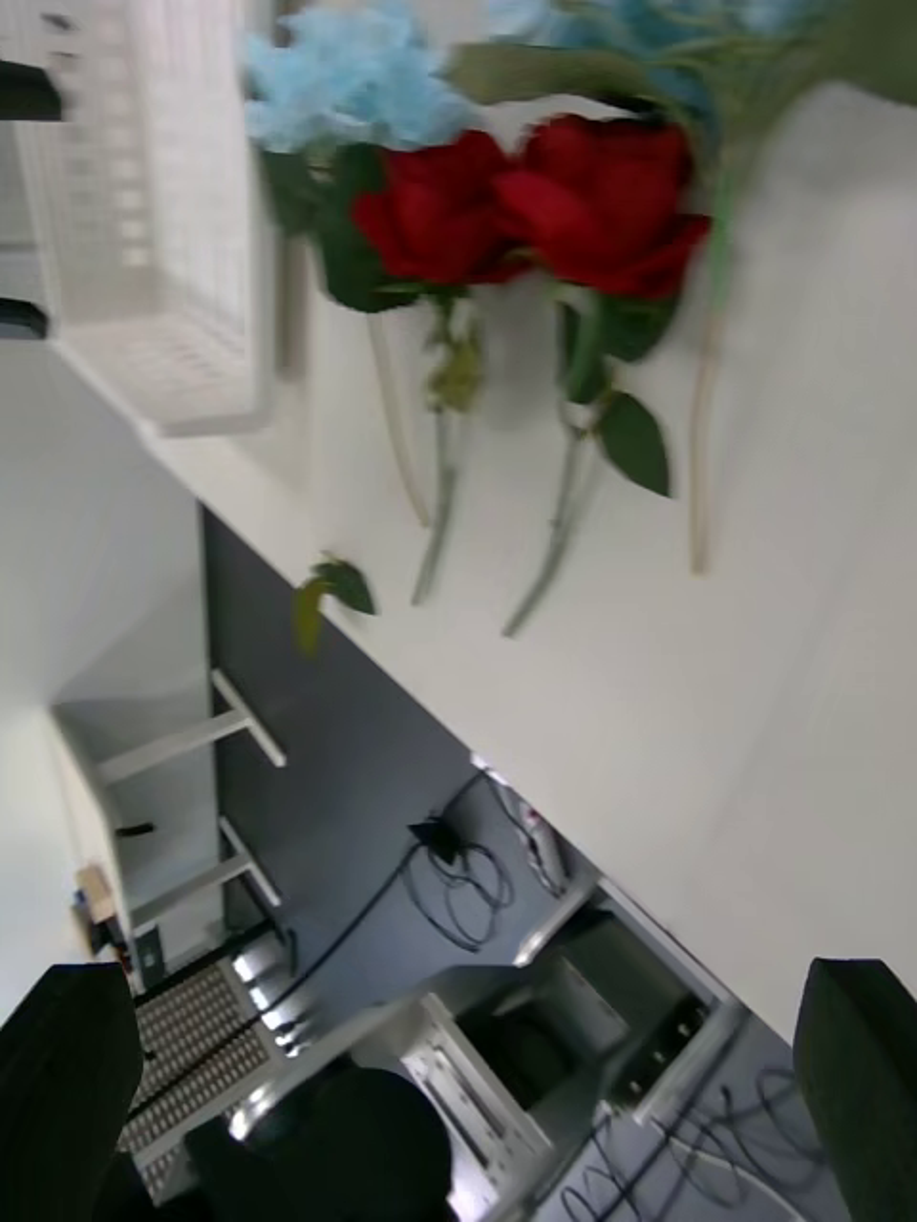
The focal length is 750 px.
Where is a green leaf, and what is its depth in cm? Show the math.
Pixel: (625, 430)
Edge pixels: (604, 412), (669, 477)
Span in the image = sqrt((669 - 604)^2 + (477 - 412)^2) = 92 px
Physical span ≈ 4.7 cm
Depth = focal length * physical span / span in the image = 750 * 4.7 / 92 = 38.3 cm
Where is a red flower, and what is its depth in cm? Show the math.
Pixel: (612, 205)
Edge pixels: (500, 192), (707, 218)
Span in the image = sqrt((707 - 500)^2 + (218 - 192)^2) = 209 px
Physical span ≈ 8.7 cm
Depth = focal length * physical span / span in the image = 750 * 8.7 / 209 = 31.2 cm
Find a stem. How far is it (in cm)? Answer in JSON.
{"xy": [383, 363], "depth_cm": 52.8}
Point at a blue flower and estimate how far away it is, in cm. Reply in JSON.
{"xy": [377, 73], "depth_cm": 37.4}
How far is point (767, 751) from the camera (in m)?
0.379
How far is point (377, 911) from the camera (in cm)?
269.6
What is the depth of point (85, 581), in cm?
265.1
